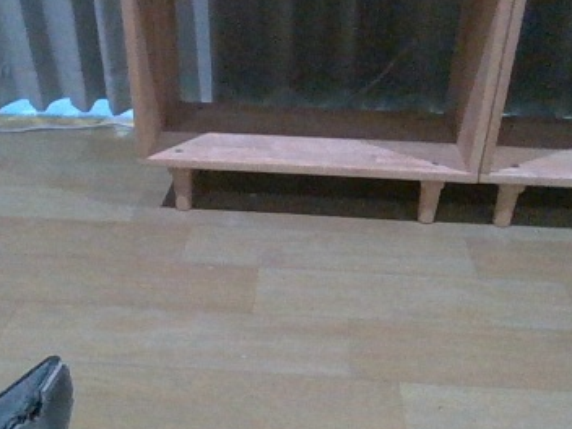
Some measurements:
Guess how far the spot at pixel (49, 23) is from the lens. Give it in feet. Roughly is fine.
5 feet or so.

I'd like the distance from the camera to the spot at pixel (72, 21). Give it in feet. Roughly is fine.
It's roughly 5 feet from the lens.

Depth of the spot at pixel (415, 392) from the viewer? Give it in feet. Roughly is fine.
Looks like 3 feet.

Please compare the spot at pixel (28, 319) and the spot at pixel (405, 155) and say which is nearer to the camera.
The spot at pixel (28, 319) is nearer.

From where this photo was taken, how far away is the spot at pixel (205, 18)? Give it in feet. Roughly is fine.
5 feet.

